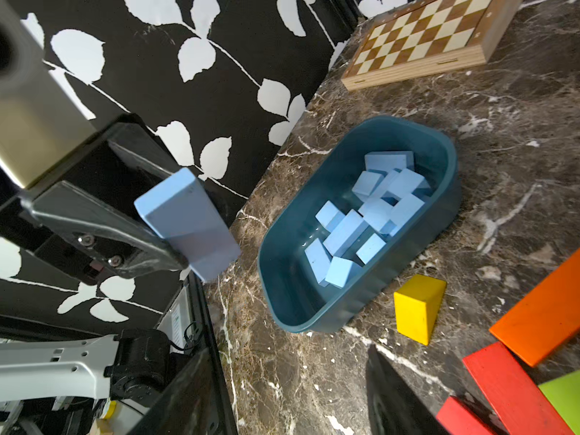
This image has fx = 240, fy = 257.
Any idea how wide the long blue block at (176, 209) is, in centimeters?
approx. 2.7 centimeters

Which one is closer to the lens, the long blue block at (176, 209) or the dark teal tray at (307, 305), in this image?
the long blue block

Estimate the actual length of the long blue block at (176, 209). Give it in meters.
approx. 0.056 meters

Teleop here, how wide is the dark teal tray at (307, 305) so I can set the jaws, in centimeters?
approx. 16.5 centimeters

